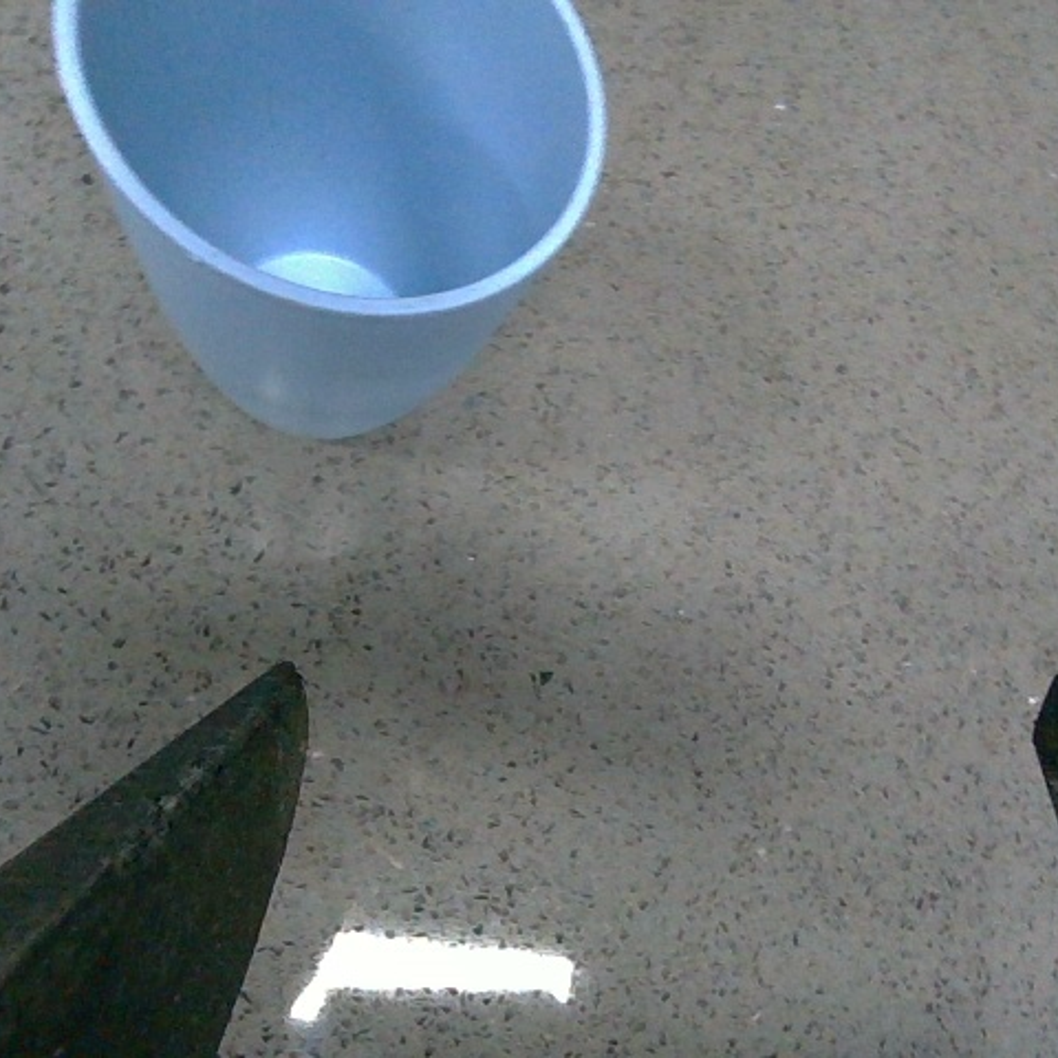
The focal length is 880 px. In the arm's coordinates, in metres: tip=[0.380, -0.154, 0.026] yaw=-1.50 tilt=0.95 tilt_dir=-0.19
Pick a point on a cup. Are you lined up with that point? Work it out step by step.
Cup: pixel (347, 181)
Spot straight below the gripper: (439, 798)
Gap right in the picture ≈ -0.043 m
Gap up in the picture ≈ 0.130 m
Picture right, in the arm's axes = (cos(yaw), sin(yaw)) = (cos(-1.50), sin(-1.50)) = (0.071, -0.997)
Picture up, in the arm's axes = (-sin(yaw), cos(yaw)) = (0.997, 0.071)
Move = gap right · picture right + gap up · picture up = -0.043 · (0.071, -0.997) + 0.130 · (0.997, 0.071) = (0.127, 0.052) m
Target = tip + move = (0.380, -0.154) + (0.127, 0.052) = (0.507, -0.102) m
Length of the move = √(0.127² + 0.052²) = 0.137 m
Lined up (within 0.02 m)? 0.137 ≥ 0.02, so no
